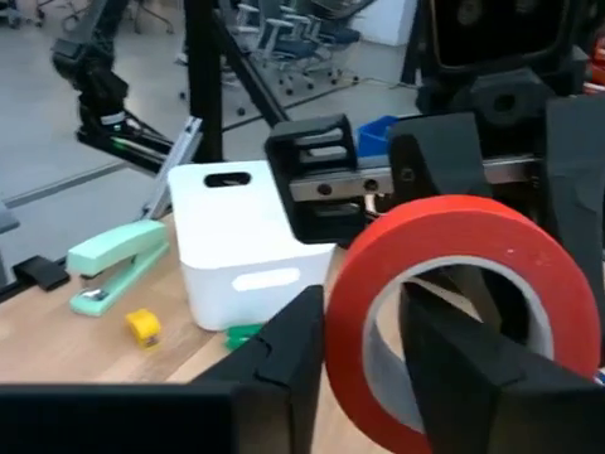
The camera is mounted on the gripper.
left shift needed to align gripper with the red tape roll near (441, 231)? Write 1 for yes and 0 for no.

0

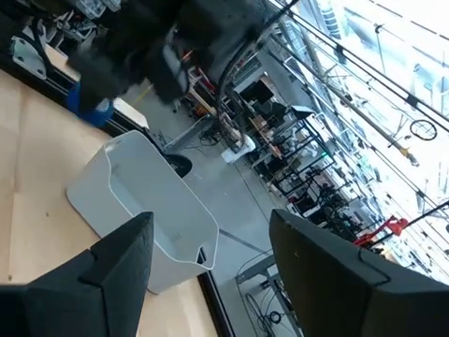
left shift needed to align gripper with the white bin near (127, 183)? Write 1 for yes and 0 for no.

1

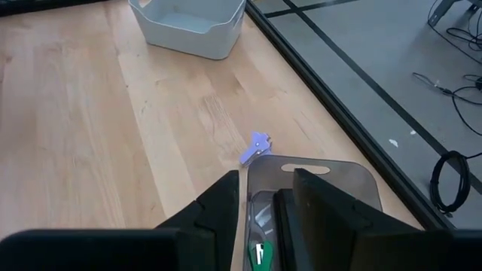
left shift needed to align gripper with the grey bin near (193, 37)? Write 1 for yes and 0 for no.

1

